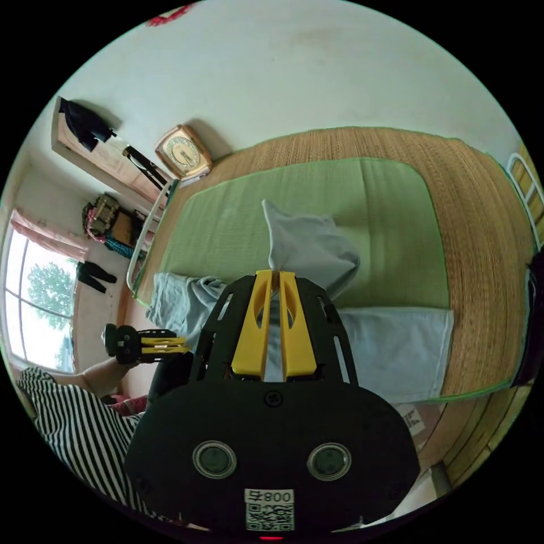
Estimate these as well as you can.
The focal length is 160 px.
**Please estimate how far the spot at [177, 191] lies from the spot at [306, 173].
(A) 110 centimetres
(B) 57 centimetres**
A

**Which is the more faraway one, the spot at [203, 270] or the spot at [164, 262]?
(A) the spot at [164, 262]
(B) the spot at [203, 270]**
A

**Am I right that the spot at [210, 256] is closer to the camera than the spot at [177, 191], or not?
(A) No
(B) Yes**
B

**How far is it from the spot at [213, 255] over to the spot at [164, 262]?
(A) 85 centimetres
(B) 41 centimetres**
B

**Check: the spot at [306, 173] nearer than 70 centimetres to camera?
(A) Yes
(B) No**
A

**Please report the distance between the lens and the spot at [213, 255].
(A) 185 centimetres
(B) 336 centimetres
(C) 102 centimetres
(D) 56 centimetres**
D

